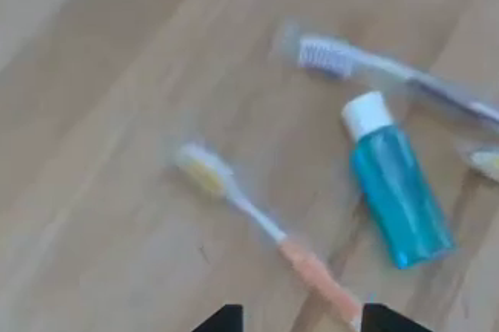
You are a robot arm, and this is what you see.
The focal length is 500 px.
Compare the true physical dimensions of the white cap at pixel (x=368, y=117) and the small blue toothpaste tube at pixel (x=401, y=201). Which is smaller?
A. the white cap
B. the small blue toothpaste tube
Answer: A.
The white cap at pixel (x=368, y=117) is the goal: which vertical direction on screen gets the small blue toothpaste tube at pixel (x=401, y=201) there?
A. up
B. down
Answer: A.
